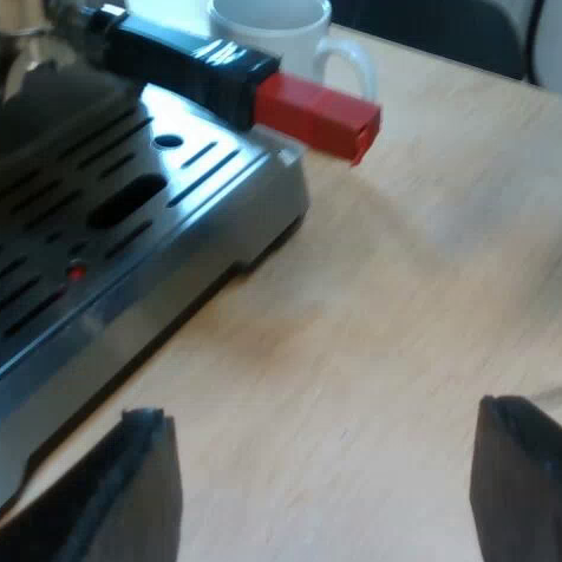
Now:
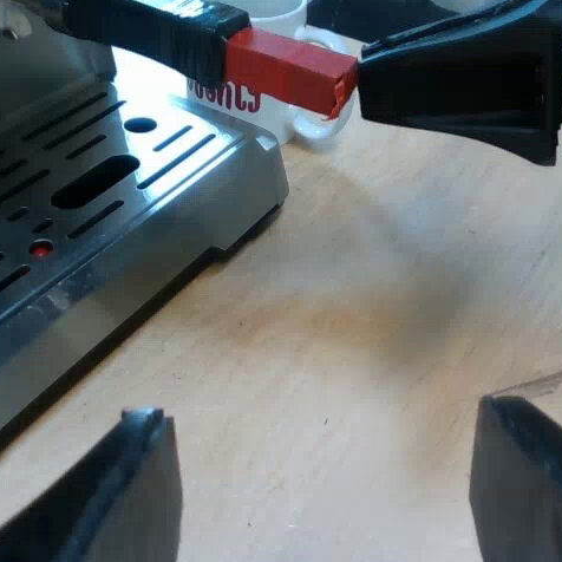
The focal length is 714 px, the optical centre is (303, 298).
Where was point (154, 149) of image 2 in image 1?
[181, 166]
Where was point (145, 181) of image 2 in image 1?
[173, 199]
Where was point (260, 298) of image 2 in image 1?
[282, 309]
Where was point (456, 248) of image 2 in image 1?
[473, 257]
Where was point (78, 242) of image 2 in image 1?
[111, 262]
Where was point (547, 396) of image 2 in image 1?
[557, 407]
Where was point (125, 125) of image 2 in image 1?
[153, 143]
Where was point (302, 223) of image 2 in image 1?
[323, 233]
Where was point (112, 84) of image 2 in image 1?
[140, 100]
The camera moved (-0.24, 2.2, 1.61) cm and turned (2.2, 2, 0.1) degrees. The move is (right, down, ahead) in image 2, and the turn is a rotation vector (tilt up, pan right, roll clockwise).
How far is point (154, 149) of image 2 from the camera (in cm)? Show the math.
In image 1: (181, 166)
Lens distortion: small
With the camera's turn undone = (181, 166) rotated by (-2.2, -2, -0.1) degrees = (156, 194)
Disparity in y = 194 - 149 = 45 px
Pixels from centre = 194 - 298 = -104 px
Depth = (focal length × move down - pixels from centre × move ahead) / disparity = (714 × 2.2 - (-104) × 1.61) / 45 = (1570.8 - (-167.44)) / 45 = 1738.24 / 45 = 38.6 cm
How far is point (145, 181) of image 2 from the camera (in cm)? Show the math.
In image 1: (173, 199)
Lens distortion: small
With the camera's turn undone = (173, 199) rotated by (-2.2, -2, -0.1) degrees = (148, 226)
Disparity in y = 226 - 181 = 45 px
Pixels from centre = 226 - 298 = -72 px
Depth = (focal length × move down - pixels from centre × move ahead) / disparity = (714 × 2.2 - (-72) × 1.61) / 45 = (1570.8 - (-115.92)) / 45 = 1686.72 / 45 = 37.5 cm
